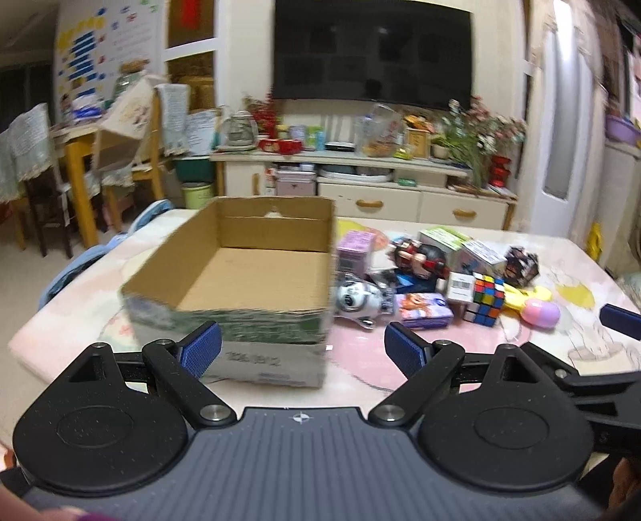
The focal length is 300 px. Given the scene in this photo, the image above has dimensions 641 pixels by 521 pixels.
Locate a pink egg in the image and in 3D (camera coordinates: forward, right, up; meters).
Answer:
(540, 315), at (0.245, 0.261, -0.066)

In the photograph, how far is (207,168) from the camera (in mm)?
1597

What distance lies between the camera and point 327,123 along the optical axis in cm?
159.3

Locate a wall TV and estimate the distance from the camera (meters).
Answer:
[372,52], 1.301 meters

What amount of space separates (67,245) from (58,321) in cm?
138.3

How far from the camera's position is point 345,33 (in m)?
1.279

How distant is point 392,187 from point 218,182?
37.21 inches

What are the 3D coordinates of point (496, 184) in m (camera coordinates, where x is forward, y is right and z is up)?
(1.391, 1.087, 0.397)

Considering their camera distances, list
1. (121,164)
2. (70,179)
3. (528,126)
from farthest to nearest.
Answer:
(121,164), (70,179), (528,126)

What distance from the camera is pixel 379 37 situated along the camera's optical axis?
1250 millimetres

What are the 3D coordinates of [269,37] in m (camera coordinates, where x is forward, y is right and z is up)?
(1.411, -0.202, 1.296)

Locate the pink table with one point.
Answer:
(353,360)

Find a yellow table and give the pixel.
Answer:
(80, 152)

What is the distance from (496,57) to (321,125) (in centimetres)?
116.5

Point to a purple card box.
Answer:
(424,310)

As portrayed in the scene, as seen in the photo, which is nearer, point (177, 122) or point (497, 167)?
point (497, 167)

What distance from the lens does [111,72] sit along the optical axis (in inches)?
67.26

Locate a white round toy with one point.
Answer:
(356, 299)

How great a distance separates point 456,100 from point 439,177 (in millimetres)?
478

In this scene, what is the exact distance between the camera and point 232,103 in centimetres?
164.7

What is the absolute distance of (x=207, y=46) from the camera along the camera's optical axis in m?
1.500

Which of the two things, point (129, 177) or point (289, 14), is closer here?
point (289, 14)

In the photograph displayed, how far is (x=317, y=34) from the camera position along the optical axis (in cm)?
131.6
